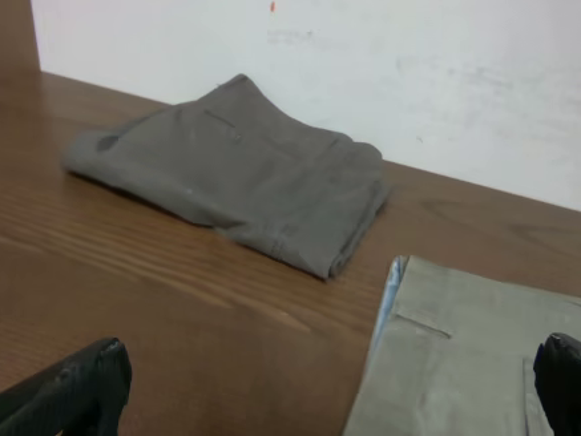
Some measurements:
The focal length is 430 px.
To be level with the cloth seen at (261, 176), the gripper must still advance 34.3cm.
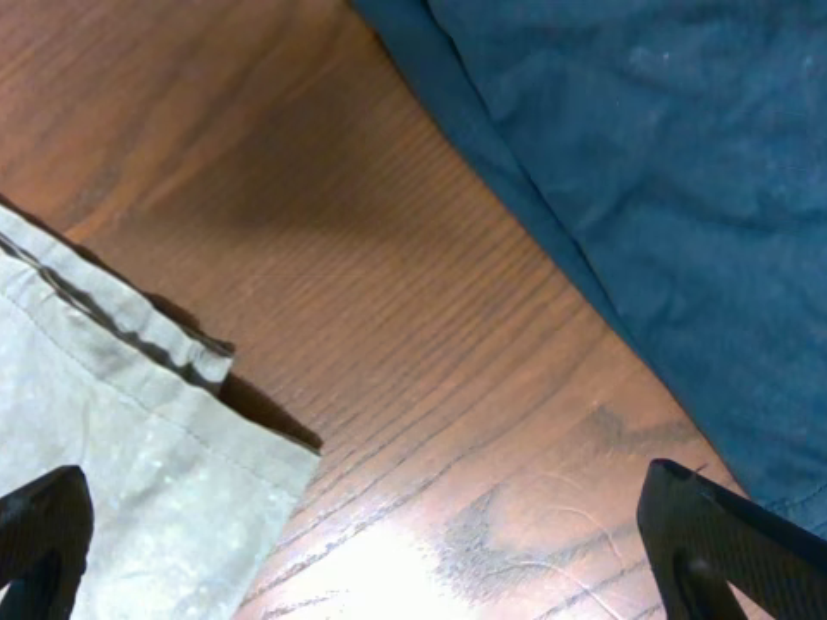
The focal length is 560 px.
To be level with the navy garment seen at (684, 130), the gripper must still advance 16.8cm.
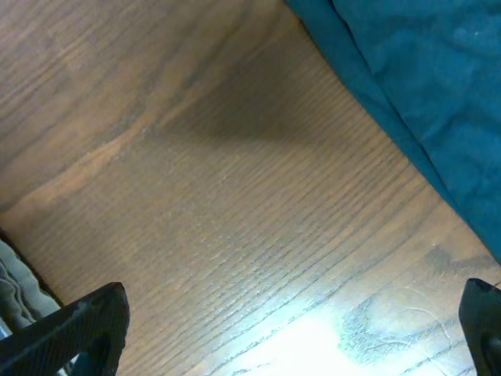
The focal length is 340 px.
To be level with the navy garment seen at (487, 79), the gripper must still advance 16.8cm.
